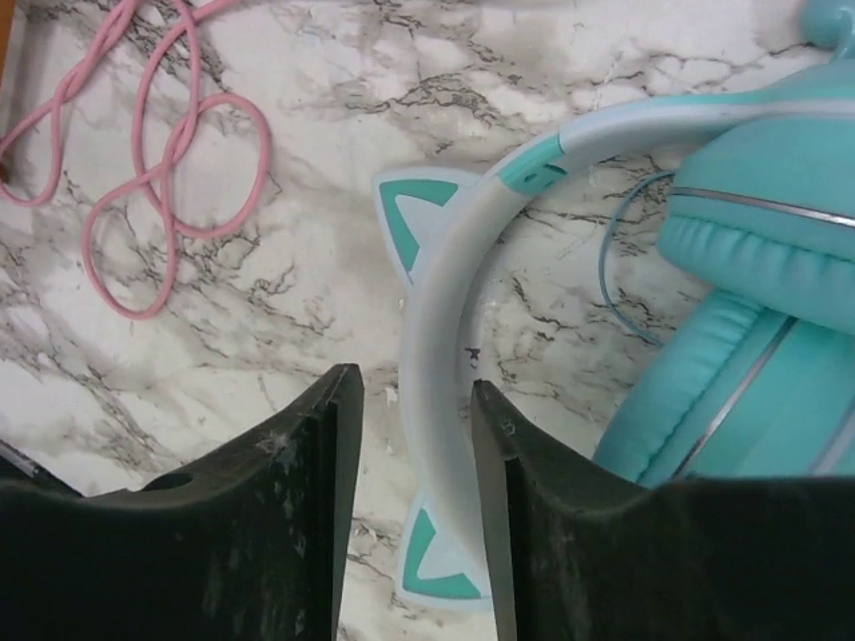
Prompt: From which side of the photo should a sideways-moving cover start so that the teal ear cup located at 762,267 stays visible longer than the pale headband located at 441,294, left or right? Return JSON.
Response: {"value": "left"}

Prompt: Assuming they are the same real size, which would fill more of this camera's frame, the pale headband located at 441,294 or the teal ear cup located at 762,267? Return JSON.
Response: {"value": "the teal ear cup"}

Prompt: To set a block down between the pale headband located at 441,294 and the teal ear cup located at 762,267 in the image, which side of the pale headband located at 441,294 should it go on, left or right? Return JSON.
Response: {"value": "right"}

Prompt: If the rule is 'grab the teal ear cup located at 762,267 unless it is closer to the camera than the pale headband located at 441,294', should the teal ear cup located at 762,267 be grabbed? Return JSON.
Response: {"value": "no"}

